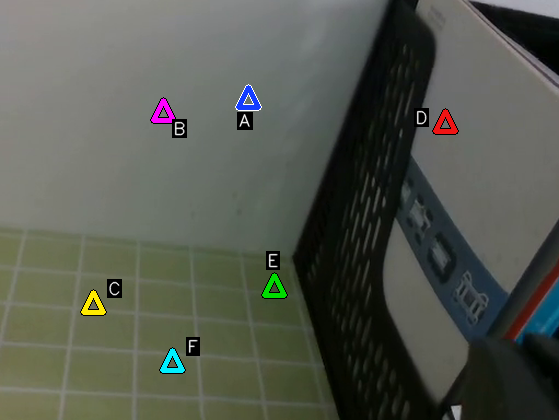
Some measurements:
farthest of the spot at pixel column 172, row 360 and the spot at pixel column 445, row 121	the spot at pixel column 172, row 360
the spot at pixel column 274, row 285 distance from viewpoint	621 mm
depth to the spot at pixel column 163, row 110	545 mm
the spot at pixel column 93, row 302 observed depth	539 mm
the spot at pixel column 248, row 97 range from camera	552 mm
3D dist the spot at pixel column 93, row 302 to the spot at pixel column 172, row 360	84 mm
